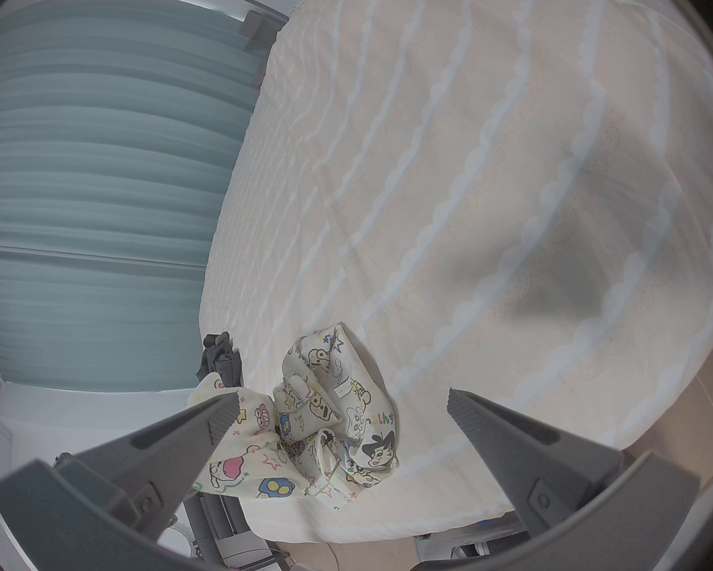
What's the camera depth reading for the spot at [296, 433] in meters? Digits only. 0.255
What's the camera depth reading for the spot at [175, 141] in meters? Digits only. 0.924
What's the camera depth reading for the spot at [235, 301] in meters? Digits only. 0.676
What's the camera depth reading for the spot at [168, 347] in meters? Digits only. 1.673
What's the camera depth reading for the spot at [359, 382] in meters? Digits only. 0.232
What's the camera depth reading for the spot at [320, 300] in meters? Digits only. 0.324
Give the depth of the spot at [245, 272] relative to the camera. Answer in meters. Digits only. 0.604
